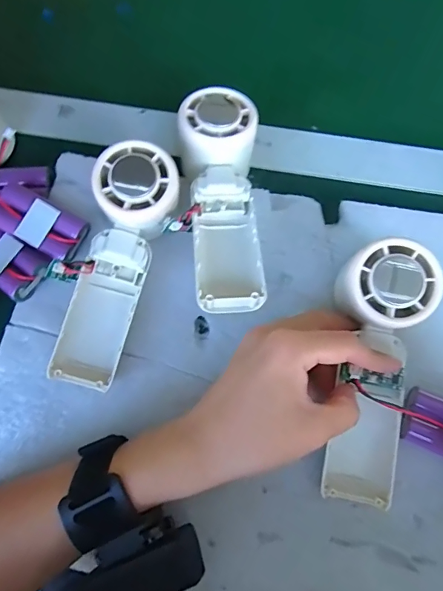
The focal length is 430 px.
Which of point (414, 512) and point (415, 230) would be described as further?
point (415, 230)

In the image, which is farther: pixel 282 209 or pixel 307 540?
pixel 282 209

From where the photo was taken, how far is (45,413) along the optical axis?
29.7 cm

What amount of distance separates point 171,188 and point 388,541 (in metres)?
0.265

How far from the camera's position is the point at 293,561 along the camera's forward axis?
0.273 metres

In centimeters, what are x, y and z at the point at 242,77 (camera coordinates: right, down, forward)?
(6.4, -67.3, 132.5)

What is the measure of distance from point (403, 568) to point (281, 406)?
0.137m

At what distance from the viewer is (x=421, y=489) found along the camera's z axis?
11.10 inches

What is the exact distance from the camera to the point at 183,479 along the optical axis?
23.0 cm

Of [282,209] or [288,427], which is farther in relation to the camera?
[282,209]

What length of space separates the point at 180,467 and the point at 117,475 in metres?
0.034

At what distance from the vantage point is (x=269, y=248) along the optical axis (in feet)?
1.055

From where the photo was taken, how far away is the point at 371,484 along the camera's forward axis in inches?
10.76

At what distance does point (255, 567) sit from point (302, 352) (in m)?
0.144

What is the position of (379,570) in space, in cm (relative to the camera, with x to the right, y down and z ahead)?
(9.7, 16.9, 26.9)

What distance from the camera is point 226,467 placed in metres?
0.233

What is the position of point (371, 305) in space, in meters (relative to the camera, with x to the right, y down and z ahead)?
(0.092, 0.006, 0.265)

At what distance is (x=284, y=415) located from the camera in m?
0.237

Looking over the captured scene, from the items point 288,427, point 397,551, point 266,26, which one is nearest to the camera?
point 288,427

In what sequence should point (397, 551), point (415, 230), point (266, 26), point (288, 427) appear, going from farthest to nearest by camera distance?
point (266, 26)
point (415, 230)
point (397, 551)
point (288, 427)

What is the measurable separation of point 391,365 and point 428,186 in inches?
6.73

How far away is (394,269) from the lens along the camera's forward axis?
0.262 m

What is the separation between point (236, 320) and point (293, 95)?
129.6 centimetres
